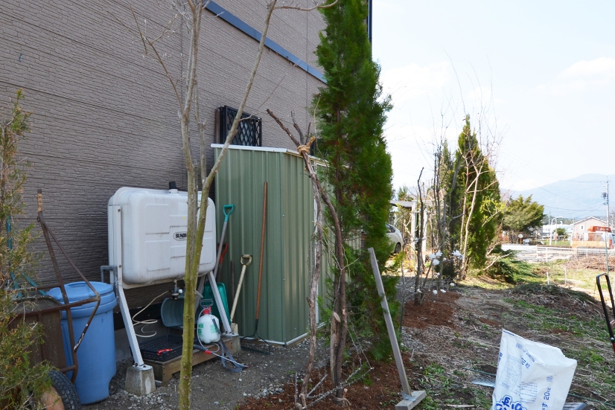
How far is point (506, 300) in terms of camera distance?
9657mm

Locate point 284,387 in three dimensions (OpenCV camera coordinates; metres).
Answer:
(-0.23, 1.82, 4.40)

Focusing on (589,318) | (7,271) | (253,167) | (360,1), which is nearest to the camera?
(7,271)

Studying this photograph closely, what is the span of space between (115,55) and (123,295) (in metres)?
2.64

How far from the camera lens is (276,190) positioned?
18.2 ft

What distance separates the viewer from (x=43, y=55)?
4.24 metres

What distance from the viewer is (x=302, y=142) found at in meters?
3.72

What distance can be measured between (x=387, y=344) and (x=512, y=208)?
30.5m

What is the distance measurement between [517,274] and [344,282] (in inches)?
434

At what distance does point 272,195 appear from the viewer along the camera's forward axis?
18.3 ft

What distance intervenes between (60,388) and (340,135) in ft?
10.6

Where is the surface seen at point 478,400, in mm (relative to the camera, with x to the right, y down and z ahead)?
(1657, 1899, 4294)

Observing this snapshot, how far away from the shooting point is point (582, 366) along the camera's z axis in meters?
5.50

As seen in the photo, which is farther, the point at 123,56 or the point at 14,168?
the point at 123,56

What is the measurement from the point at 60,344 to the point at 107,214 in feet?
5.23

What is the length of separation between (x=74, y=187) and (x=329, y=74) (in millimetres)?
2807

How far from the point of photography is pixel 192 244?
2549 millimetres

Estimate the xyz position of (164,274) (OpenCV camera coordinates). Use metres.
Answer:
(-1.45, 0.70, 4.51)

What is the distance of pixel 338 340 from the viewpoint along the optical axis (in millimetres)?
4117

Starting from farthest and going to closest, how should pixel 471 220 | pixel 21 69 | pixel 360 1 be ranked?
1. pixel 471 220
2. pixel 360 1
3. pixel 21 69

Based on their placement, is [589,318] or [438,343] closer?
[438,343]

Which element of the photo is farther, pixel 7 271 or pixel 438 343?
pixel 438 343

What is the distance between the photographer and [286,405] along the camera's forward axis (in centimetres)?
395
